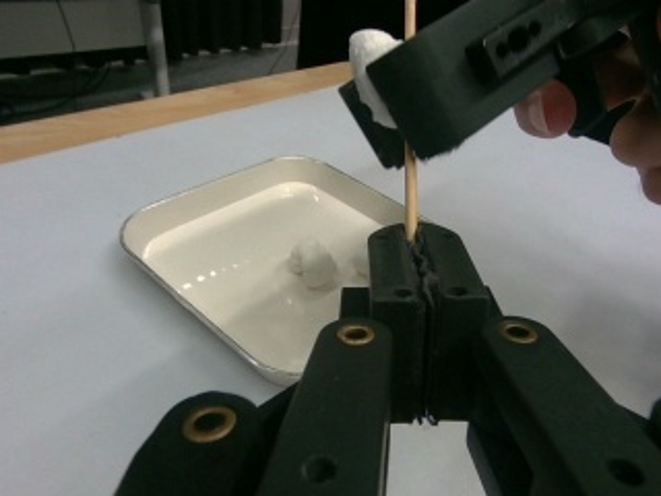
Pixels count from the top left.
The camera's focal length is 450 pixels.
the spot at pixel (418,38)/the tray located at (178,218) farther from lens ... the tray located at (178,218)
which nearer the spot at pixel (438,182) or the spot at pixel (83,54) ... the spot at pixel (438,182)
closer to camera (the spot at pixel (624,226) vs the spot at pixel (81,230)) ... the spot at pixel (81,230)
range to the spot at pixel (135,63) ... 78.3 inches
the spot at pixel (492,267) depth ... 11.3 inches
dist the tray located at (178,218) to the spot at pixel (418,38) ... 8.8 inches
